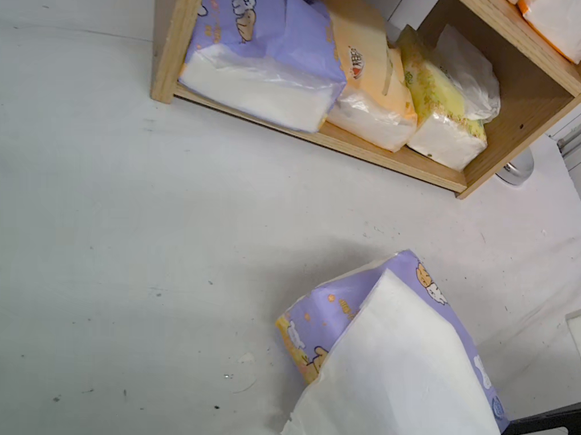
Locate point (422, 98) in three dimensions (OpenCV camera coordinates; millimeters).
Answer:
(128, -108, 364)

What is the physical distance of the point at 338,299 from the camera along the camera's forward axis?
20.7 centimetres

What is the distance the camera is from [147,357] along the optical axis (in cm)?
21.6

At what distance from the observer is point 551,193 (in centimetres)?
59.1

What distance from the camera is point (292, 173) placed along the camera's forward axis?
0.325 meters

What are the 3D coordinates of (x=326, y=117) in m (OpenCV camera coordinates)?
(0.034, -0.079, 0.338)

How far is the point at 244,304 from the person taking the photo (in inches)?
9.86

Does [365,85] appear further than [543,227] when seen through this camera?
No

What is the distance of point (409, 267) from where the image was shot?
0.253m

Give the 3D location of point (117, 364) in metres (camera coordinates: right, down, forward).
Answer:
(-0.080, 0.068, 0.210)

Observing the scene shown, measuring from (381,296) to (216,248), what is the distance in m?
0.115

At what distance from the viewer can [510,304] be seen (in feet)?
1.242

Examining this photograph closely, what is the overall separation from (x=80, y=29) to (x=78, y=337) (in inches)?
7.50

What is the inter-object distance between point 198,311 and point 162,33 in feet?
0.564

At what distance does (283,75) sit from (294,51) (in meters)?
0.016

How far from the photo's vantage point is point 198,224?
26.6cm

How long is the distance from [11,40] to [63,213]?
0.106m

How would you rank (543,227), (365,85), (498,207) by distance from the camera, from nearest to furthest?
(365,85) → (498,207) → (543,227)

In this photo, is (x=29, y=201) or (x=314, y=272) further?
(x=314, y=272)

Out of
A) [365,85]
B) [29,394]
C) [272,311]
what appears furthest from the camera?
[365,85]

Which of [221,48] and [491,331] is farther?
[491,331]

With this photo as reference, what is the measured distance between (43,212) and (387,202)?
0.248 meters

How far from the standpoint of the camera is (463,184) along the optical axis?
1.362ft
